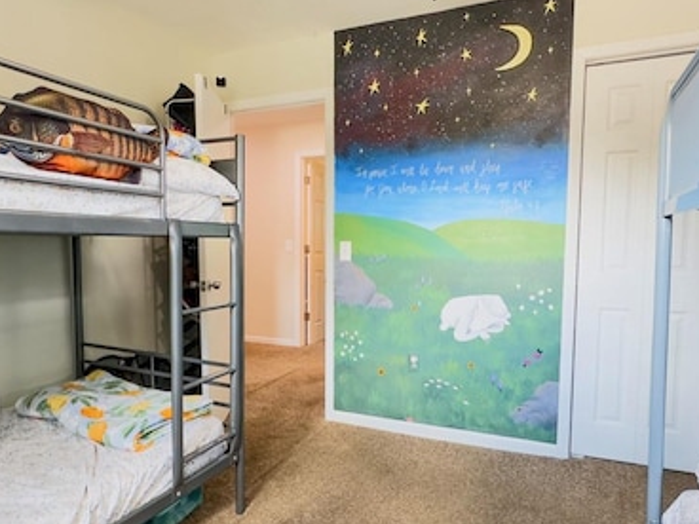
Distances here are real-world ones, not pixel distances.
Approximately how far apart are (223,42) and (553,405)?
9.82 feet

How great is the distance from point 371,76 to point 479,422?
2.14 meters

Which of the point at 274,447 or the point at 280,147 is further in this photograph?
the point at 280,147

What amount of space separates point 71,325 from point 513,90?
2642 millimetres

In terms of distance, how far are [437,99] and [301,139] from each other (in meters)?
2.62

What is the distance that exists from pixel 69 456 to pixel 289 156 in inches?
158

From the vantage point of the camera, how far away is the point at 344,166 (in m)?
3.03

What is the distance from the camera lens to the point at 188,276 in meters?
2.98

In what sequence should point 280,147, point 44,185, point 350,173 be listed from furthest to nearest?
point 280,147 > point 350,173 > point 44,185

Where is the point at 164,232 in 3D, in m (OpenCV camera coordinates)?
(-0.68, -0.10, 1.75)

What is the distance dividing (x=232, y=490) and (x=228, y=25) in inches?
102

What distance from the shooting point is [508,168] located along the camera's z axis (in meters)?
2.64

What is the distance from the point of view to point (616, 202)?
251 cm

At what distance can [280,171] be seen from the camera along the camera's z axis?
5259 millimetres

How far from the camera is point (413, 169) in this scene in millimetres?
2856

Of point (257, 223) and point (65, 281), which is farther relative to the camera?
point (257, 223)

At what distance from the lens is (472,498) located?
2.17 meters

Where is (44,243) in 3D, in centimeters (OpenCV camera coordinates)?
(-149, -8, 233)

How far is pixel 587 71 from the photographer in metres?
2.54

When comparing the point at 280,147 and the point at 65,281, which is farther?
the point at 280,147

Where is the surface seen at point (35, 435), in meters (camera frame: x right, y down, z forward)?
(-1.22, 0.68, 1.82)

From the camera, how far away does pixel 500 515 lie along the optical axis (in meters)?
2.03

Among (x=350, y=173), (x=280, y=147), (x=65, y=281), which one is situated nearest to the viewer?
(x=65, y=281)
